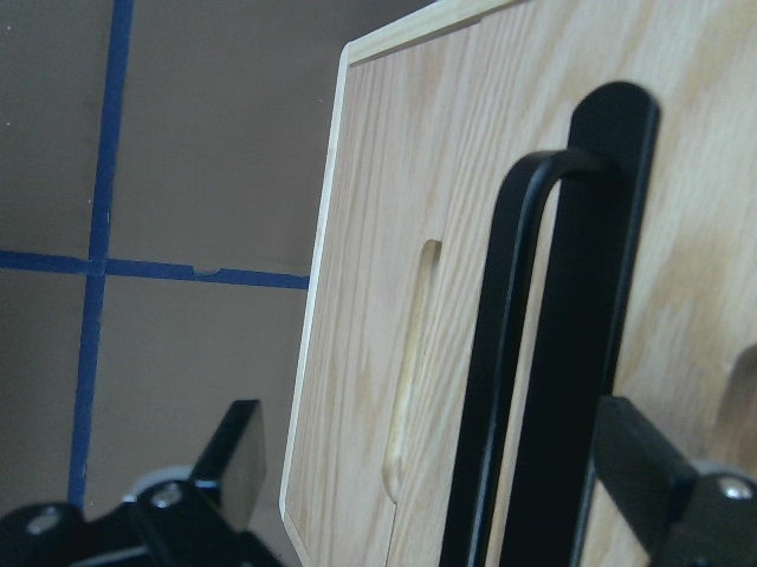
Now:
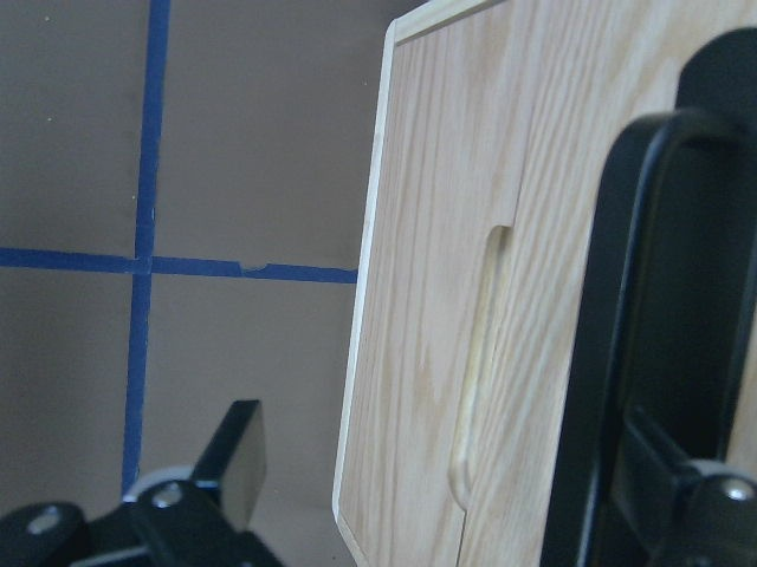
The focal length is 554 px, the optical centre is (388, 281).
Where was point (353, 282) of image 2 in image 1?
[303, 288]
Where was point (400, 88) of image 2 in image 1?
[351, 106]
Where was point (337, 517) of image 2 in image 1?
[284, 515]
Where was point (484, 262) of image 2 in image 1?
[417, 273]
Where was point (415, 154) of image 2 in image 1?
[363, 169]
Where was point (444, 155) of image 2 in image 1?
[387, 172]
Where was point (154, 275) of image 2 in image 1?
[107, 277]
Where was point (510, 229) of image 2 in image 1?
[440, 243]
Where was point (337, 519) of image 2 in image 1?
[284, 517]
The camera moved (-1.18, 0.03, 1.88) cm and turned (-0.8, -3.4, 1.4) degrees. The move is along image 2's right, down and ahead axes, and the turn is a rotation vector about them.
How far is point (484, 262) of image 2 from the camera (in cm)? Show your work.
In image 1: (417, 273)
Lens distortion: small
With the camera's turn undone = (417, 273) rotated by (0.8, 3.4, -1.4) degrees = (450, 264)
Shift in x = 450 - 484 = -34 px
Pixels from centre = 450 - 388 = 62 px
Depth = (focal length * move right - pixels from centre * move ahead) / shift = (554 * (-1.18) - 62 * 1.88) / (-34) = (-653.72 - 116.56) / (-34) = -770.28 / (-34) = 22.7 cm
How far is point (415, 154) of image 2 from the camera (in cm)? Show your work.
In image 1: (363, 169)
Lens distortion: small
With the camera's turn undone = (363, 169) rotated by (0.8, 3.4, -1.4) degrees = (393, 161)
Shift in x = 393 - 415 = -22 px
Pixels from centre = 393 - 388 = 5 px
Depth = (focal length * move right - pixels from centre * move ahead) / shift = (554 * (-1.18) - 5 * 1.88) / (-22) = (-653.72 - 9.4) / (-22) = -663.12 / (-22) = 30.1 cm
